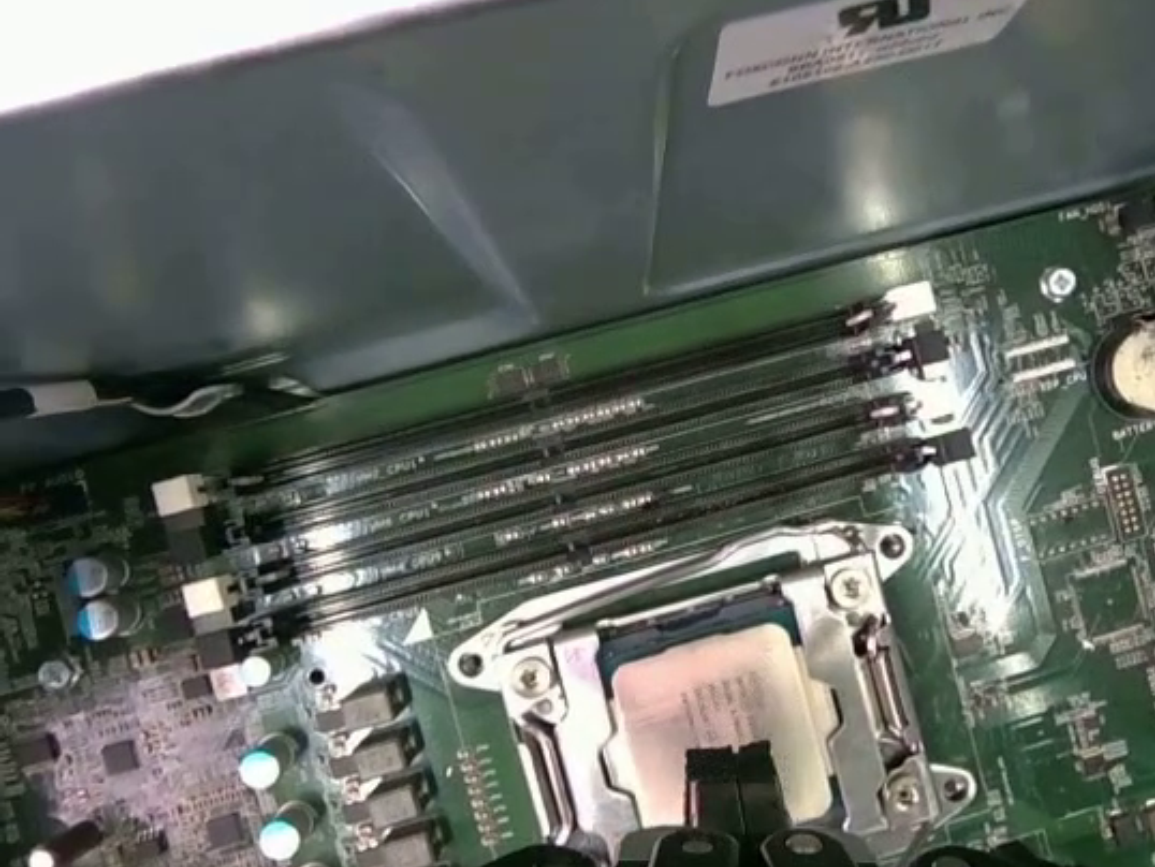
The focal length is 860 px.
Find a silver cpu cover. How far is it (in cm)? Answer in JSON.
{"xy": [780, 655], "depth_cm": 17.7}
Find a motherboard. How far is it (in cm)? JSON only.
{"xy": [297, 634], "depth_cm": 17.6}
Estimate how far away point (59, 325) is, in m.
0.104
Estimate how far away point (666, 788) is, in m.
0.177
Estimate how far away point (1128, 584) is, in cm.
19.1
